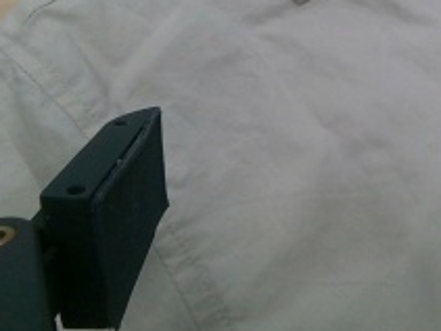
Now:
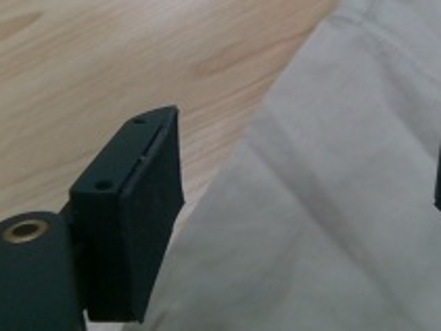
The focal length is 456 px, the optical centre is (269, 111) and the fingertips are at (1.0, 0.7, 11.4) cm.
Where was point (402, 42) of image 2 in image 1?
[42, 66]
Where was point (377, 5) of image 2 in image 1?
[29, 25]
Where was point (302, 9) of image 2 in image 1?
out of view
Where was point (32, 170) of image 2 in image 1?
out of view
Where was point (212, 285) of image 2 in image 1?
out of view
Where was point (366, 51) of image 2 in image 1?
[1, 78]
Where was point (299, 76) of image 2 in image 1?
out of view
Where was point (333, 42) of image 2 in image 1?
out of view
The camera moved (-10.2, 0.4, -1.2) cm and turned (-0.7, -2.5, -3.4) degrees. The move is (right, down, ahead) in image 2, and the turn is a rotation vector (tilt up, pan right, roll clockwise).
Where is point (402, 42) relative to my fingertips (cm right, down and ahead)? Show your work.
Same point in image 1: (42, 66)
Lens distortion: small
Corrected for the turn = (42, 66) rotated by (0.7, 2.5, 3.4) degrees = (69, 49)
Shift in x = 69 − 402 = -333 px
Pixels from centre = 69 − 269 = -200 px
Depth = (focal length × move right − pixels from centre × move ahead) / shift = (456 × (-10.2) − (-200) × (-1.2)) / (-333) = (-4651.2 − 240) / (-333) = -4891.2 / (-333) = 14.7 cm
Right of the camera = (x − centre x) × depth / focal length = (402 − 269) × 14.7 / 456 = 4.3 cm
Down from the camera = (y − centre y) × depth / focal length = (42 − 111) × 14.7 / 456 = -2.2 cm
Offset = (right, down, depth) − fingertips = (4.3, -2.2, 14.7) − (1.0, 0.7, 11.4) = (3.3, -2.9, 3.3) cm
Would closing now pinch that exact spot? no
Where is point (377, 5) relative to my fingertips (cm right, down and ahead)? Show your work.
Same point in image 1: (29, 25)
Lens distortion: small
Corrected for the turn = (29, 25) rotated by (0.7, 2.5, 3.4) degrees = (59, 8)
Shift in x = 59 − 377 = -318 px
Pixels from centre = 59 − 269 = -210 px
Depth = (focal length × move right − pixels from centre × move ahead) / shift = (456 × (-10.2) − (-210) × (-1.2)) / (-318) = (-4651.2 − 252) / (-318) = -4903.2 / (-318) = 15.4 cm
Right of the camera = (x − centre x) × depth / focal length = (377 − 269) × 15.4 / 456 = 3.6 cm
Down from the camera = (y − centre y) × depth / focal length = (5 − 111) × 15.4 / 456 = -3.6 cm
Offset = (right, down, depth) − fingertips = (3.6, -3.6, 15.4) − (1.0, 0.7, 11.4) = (2.6, -4.3, 4.0) cm
Would closing now pinch that exact spot? no
